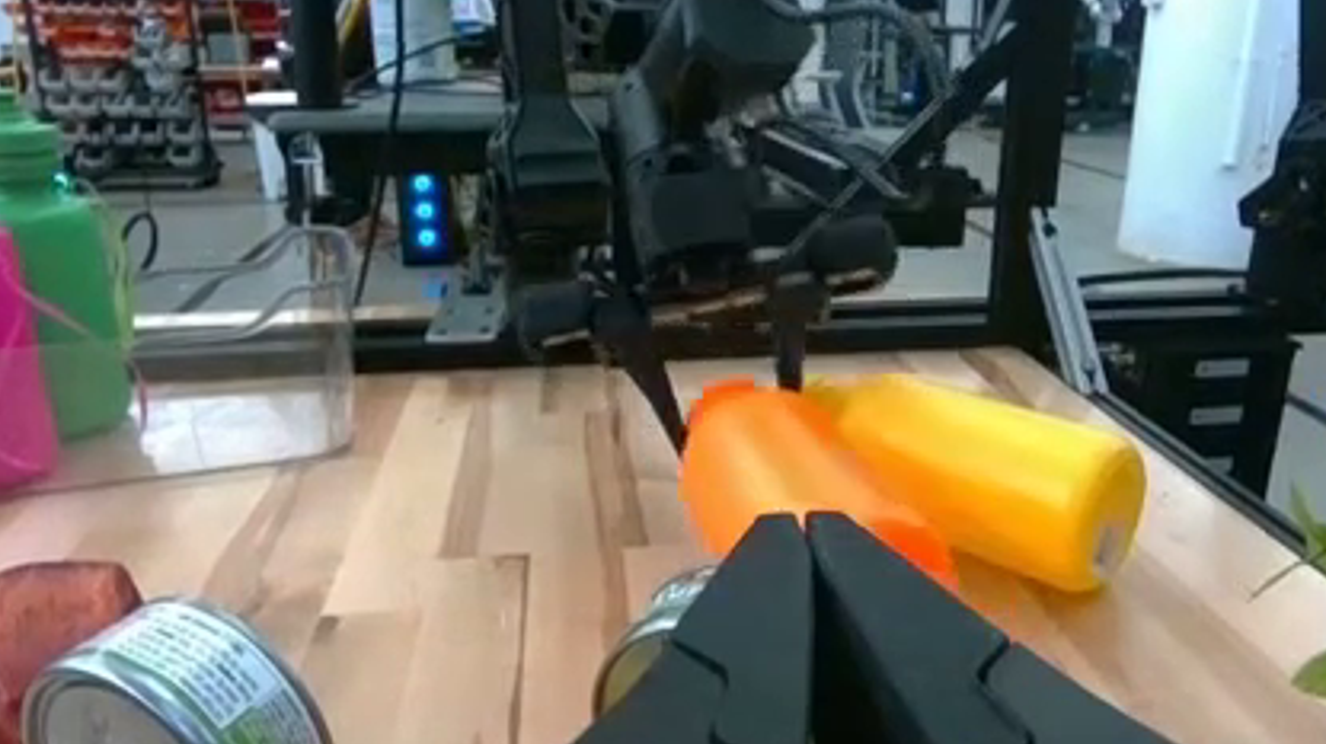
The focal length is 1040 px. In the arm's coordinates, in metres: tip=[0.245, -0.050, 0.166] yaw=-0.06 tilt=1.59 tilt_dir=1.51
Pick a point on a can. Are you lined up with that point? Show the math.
Can: at (177, 697)
Going straight down, the gripper lands: below the picture
Error right in the picture ≈ -0.147 m
Error up in the picture ≈ 0.124 m
Picture right, in the arm's axes = (cos(yaw), sin(yaw)) = (cos(-0.06), sin(-0.06)) = (0.998, -0.060)
Picture up, in the arm's axes = (-sin(yaw), cos(yaw)) = (0.060, 0.998)
Move = error right × picture right + error up × picture up = -0.147 × (0.998, -0.060) + 0.124 × (0.060, 0.998) = (-0.139, 0.133) m
New position = tip + move = (0.245, -0.050) + (-0.139, 0.133) = (0.106, 0.083) m
Distance to move = √((-0.139)² + 0.133²) = 0.192 m
Lined up (within 0.02 m)? 0.192 ≥ 0.02, so no
